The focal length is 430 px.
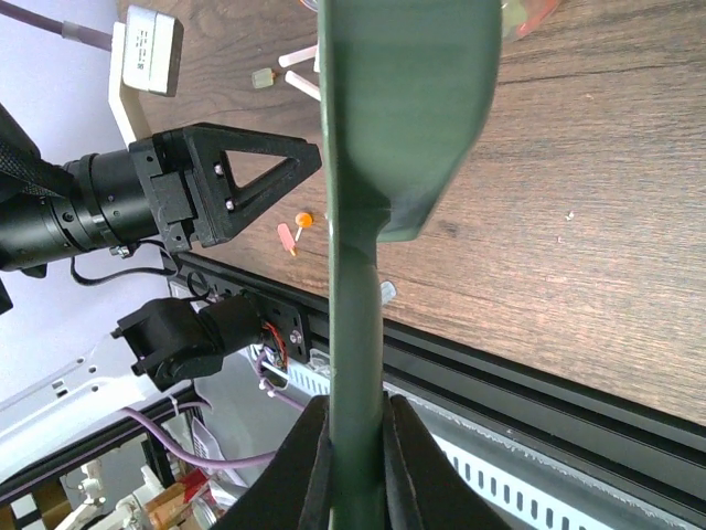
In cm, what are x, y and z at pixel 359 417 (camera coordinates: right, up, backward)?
(0.1, -2.7, -7.5)

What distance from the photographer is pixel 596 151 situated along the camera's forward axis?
0.719 ft

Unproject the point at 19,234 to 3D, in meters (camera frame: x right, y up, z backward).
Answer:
(-0.190, 0.017, -0.244)

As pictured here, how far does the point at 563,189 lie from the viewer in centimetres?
23.7

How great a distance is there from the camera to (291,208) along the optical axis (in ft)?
1.396

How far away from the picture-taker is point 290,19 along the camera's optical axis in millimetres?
349

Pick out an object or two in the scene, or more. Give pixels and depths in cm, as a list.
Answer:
- black rail (530, 387): 28.9 cm
- green scoop (375, 133): 7.5 cm

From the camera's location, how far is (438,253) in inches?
12.29

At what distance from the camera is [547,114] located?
23.1cm

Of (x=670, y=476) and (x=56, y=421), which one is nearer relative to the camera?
(x=670, y=476)

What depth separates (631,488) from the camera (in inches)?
10.04

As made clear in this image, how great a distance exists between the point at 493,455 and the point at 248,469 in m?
0.546

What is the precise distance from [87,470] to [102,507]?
0.443 feet

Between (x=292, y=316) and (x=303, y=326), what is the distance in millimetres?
17

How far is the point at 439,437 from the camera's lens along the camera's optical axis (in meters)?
0.363

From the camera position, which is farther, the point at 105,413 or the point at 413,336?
the point at 105,413

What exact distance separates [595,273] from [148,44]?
10.71 inches

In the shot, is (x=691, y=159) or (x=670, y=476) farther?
(x=670, y=476)
